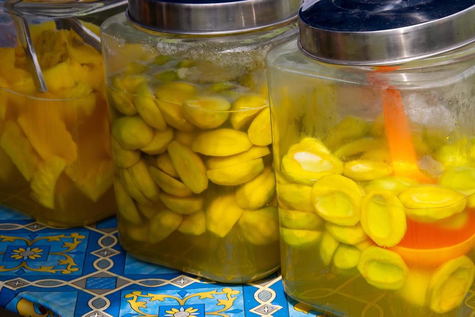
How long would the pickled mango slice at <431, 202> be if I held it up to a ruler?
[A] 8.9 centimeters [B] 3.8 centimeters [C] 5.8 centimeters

[C]

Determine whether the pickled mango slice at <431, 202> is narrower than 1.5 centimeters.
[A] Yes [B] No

[B]

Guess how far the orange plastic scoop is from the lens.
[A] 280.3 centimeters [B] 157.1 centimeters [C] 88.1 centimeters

[C]

